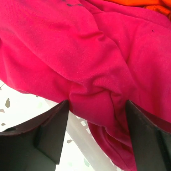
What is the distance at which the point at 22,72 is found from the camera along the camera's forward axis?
0.485 feet

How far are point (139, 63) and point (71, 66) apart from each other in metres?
0.078

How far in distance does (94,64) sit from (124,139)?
79mm

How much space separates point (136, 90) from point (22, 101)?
24.0 centimetres

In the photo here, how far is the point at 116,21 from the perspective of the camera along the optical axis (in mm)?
177

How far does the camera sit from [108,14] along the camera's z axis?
0.600ft

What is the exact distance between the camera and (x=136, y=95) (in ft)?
0.473

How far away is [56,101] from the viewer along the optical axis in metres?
0.144

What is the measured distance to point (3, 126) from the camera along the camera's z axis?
30.0 cm

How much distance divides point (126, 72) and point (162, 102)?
0.157 feet

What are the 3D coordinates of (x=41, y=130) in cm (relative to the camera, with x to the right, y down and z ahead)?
(-2.5, 2.6, 8.2)

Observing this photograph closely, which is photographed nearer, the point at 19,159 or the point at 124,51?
the point at 19,159

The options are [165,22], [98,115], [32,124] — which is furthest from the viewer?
[165,22]

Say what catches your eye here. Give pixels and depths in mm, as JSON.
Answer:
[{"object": "magenta-pink t-shirt", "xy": [99, 53], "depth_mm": 143}]

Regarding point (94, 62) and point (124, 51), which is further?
point (124, 51)

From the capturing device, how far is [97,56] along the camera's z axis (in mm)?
141

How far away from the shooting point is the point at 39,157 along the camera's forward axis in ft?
0.263

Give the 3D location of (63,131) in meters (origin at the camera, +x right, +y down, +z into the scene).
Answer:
(-0.020, 0.043, 0.130)
